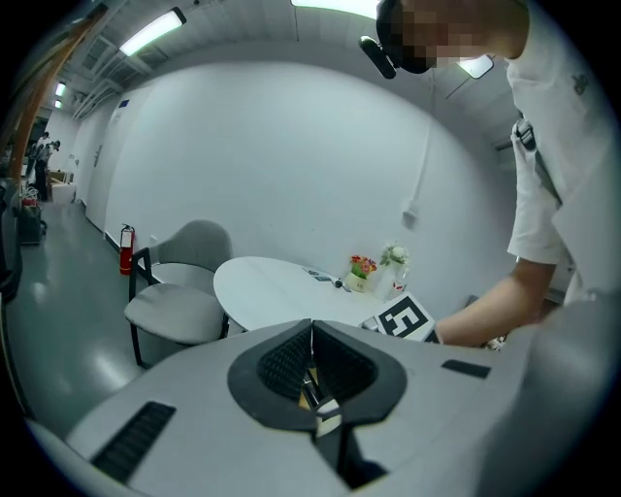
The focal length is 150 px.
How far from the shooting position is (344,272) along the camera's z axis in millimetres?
884

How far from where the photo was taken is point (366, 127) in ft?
2.46

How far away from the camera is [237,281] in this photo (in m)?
0.42

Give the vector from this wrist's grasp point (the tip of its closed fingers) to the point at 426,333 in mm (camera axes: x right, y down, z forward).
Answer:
(118, 40, 10)

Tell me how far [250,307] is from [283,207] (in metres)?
0.62

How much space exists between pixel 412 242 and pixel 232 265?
40.83 inches

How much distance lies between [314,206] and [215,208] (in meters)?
0.63

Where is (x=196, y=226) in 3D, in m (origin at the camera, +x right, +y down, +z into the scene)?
(-0.649, -0.118, 0.714)

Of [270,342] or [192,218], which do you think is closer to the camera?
[270,342]

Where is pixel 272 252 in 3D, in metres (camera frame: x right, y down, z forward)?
(-0.228, 0.034, 0.868)

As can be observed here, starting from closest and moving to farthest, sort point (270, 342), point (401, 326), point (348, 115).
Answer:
1. point (270, 342)
2. point (401, 326)
3. point (348, 115)

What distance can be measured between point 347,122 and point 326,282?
986 millimetres

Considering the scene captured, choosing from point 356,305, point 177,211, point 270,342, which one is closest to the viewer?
point 270,342

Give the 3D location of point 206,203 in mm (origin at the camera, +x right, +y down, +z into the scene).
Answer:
(-684, -290, 829)

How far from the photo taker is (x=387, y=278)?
0.79 m

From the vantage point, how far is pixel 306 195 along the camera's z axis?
820 millimetres

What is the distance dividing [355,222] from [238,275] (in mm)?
683

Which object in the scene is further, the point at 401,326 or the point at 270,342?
the point at 401,326

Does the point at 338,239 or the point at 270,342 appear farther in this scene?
the point at 338,239

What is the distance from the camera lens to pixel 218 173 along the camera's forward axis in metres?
0.80

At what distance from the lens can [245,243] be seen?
2.823ft

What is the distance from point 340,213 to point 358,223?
0.13 m

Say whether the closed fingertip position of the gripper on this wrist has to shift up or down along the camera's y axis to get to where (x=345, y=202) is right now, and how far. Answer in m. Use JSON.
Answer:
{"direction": "up", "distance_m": 0.316}

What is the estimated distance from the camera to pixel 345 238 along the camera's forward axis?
0.85 meters

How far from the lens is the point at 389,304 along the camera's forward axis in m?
0.19

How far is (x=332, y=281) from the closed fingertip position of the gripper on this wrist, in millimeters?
703

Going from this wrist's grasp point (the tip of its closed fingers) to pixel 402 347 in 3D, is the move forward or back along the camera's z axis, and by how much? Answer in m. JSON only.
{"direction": "back", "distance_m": 0.050}
